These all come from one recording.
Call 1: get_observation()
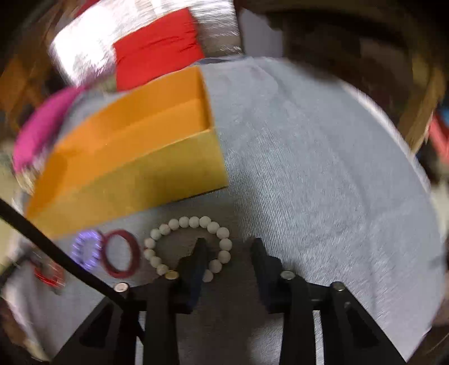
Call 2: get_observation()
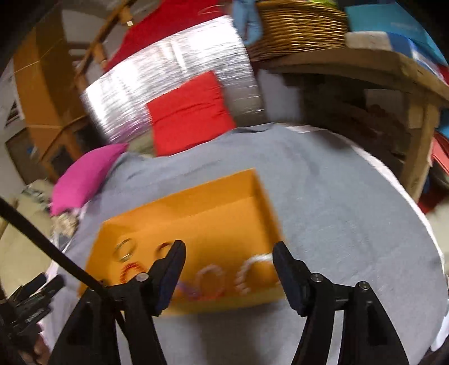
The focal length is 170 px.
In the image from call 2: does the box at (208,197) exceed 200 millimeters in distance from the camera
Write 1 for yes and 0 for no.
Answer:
1
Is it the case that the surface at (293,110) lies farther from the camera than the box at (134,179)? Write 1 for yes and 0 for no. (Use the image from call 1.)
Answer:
1
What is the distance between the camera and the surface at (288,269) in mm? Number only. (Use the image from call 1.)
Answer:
111
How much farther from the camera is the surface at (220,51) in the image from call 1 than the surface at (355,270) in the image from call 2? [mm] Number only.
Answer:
467
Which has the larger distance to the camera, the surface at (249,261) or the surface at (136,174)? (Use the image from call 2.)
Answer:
surface at (136,174)
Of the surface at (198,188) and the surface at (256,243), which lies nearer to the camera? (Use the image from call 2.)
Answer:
surface at (256,243)
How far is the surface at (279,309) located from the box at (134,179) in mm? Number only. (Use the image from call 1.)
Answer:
126
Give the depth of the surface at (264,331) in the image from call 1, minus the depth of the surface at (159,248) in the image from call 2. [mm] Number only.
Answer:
-208
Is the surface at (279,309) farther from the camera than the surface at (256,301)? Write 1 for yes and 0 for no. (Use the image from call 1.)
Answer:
0
